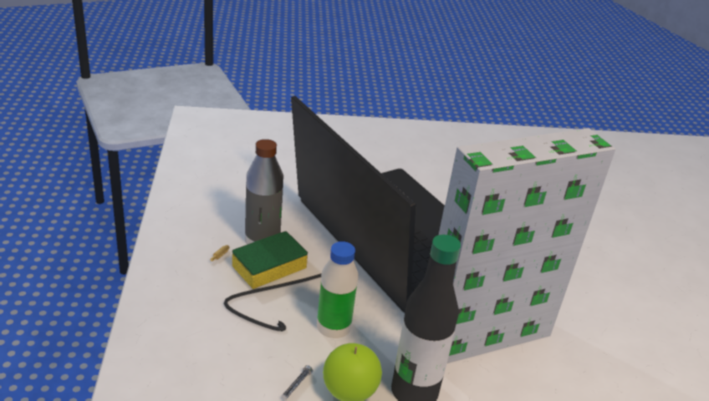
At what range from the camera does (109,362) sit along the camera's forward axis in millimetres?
911

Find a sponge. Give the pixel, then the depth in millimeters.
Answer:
[269, 259], 1052 millimeters

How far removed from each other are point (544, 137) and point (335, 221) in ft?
1.247

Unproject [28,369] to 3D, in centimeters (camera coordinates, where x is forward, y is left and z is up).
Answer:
(189.8, 82.9, -43.0)

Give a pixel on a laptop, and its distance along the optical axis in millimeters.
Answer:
(365, 205), 1017 millimeters

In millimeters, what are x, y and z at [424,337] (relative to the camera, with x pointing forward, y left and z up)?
(834, -78, -154)

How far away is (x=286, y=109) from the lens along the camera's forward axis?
3.163 m

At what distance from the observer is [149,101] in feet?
7.086

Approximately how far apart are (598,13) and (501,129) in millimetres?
3431

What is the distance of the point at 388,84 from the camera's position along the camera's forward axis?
3461mm

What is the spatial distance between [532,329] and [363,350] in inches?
10.04

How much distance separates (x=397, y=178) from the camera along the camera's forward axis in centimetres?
129.5

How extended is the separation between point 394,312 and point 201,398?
293mm

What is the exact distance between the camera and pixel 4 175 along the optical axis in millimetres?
2572

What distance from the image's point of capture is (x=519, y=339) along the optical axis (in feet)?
3.283

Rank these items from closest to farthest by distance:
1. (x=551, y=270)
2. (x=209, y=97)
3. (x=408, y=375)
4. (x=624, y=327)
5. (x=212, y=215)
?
(x=408, y=375) < (x=551, y=270) < (x=624, y=327) < (x=212, y=215) < (x=209, y=97)

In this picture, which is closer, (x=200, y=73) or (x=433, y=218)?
(x=433, y=218)

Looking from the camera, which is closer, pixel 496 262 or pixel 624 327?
pixel 496 262

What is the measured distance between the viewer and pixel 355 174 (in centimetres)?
100.9
